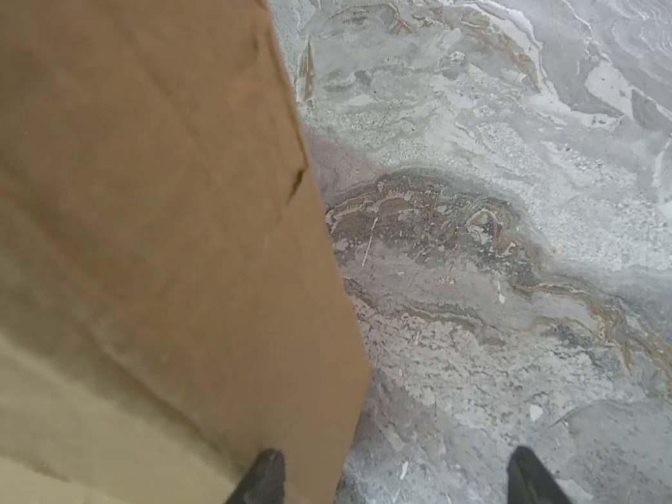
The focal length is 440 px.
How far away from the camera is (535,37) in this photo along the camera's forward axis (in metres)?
0.238

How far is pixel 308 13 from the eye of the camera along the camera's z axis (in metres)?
0.312

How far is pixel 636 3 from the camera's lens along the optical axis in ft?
0.731

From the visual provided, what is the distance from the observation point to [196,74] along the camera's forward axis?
0.069 m

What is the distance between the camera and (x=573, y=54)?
22.6 cm

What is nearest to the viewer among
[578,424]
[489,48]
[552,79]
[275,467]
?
[275,467]

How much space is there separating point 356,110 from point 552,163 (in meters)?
0.119

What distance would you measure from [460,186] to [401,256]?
4.7 cm

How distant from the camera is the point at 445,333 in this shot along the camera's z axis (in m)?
0.197

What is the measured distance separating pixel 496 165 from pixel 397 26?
0.122 meters

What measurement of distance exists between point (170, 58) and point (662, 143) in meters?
0.224

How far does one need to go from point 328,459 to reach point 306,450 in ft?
0.070

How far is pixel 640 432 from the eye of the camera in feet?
0.517

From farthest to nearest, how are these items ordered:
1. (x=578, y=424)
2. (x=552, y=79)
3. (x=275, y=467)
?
(x=552, y=79), (x=578, y=424), (x=275, y=467)

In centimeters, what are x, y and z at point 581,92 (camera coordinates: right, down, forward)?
(13.3, -8.1, 21.6)

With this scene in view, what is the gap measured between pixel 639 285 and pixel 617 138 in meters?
0.073

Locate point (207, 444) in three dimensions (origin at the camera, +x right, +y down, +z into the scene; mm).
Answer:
(-25, 37, 96)

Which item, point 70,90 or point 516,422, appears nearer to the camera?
point 70,90

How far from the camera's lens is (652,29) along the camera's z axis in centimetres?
21.4

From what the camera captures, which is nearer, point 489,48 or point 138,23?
point 138,23

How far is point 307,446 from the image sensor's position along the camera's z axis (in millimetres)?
133

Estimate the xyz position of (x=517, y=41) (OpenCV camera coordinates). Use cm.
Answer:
(10.8, -11.8, 24.2)

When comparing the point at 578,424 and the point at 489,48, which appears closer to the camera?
the point at 578,424
